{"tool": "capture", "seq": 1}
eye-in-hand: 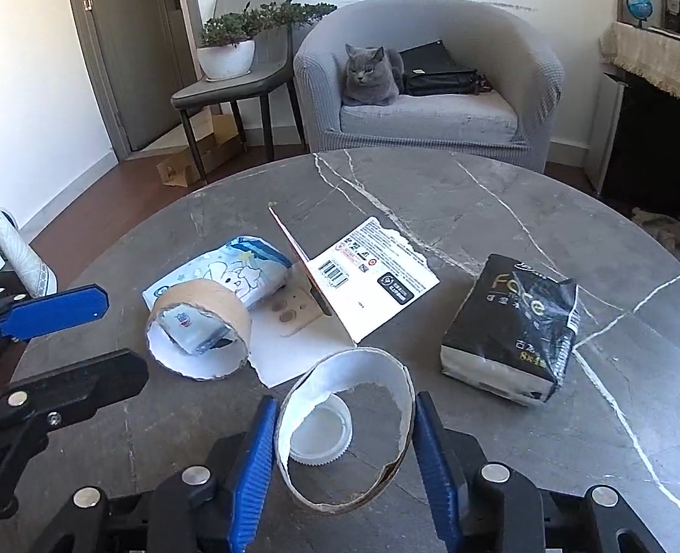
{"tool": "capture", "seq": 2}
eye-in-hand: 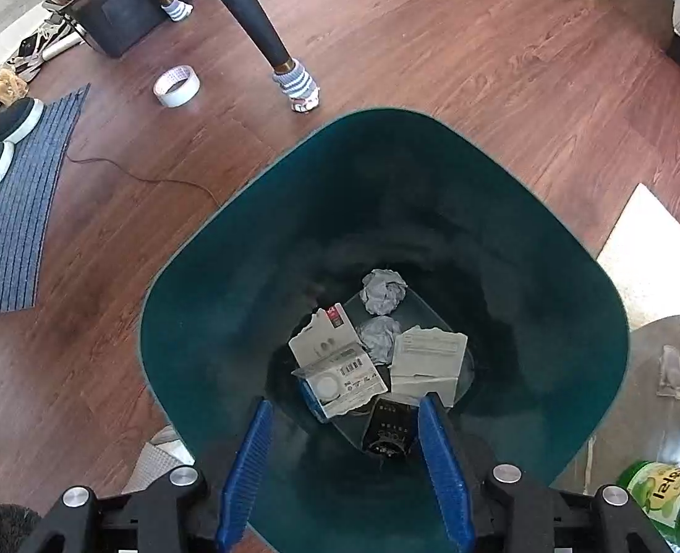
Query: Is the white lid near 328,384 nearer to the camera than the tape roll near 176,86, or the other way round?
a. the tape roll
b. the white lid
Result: b.
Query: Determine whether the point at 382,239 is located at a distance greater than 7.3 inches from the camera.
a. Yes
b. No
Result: a.
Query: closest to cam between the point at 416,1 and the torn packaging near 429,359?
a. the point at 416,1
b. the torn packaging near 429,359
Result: b.
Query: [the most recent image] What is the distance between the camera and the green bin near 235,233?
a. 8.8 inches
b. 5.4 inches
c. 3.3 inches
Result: a.
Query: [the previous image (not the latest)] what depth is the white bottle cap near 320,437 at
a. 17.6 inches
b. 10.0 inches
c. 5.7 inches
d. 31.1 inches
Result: c.
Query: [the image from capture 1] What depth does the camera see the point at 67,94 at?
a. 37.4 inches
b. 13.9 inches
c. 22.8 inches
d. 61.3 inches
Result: d.
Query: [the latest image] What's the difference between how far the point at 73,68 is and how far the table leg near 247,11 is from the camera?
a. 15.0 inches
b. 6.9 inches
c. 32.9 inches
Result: a.
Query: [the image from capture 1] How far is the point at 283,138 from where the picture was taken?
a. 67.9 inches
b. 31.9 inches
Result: a.
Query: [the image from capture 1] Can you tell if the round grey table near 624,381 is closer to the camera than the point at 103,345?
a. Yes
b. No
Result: a.
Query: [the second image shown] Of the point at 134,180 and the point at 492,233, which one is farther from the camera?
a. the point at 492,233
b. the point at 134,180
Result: b.
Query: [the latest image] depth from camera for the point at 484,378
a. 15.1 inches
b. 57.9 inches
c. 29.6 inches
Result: a.
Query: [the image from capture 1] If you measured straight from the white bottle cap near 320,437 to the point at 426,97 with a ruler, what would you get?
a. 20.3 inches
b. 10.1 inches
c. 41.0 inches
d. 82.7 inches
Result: c.
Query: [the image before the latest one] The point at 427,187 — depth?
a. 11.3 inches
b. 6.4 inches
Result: a.
